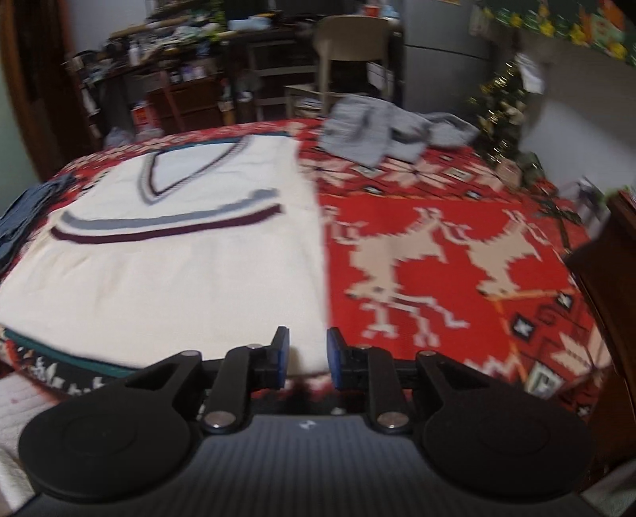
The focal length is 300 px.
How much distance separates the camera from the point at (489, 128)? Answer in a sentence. In camera coordinates, the point at (489, 128) has a depth of 1126 mm.
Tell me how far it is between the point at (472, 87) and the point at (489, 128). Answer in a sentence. The straight-line distance between the point at (472, 87) and the point at (489, 128) is 340 mm.
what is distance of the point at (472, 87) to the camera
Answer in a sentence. The picture puts the point at (472, 87) at a depth of 1237 mm.
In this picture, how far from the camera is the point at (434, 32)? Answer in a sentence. Seen from the camera, the point at (434, 32) lies at a depth of 1067 mm.
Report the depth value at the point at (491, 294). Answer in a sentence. The distance from the camera to the point at (491, 294) comes out to 208 mm.
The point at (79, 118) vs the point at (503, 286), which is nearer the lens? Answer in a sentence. Between the point at (79, 118) and the point at (503, 286), the lens is nearest to the point at (503, 286).
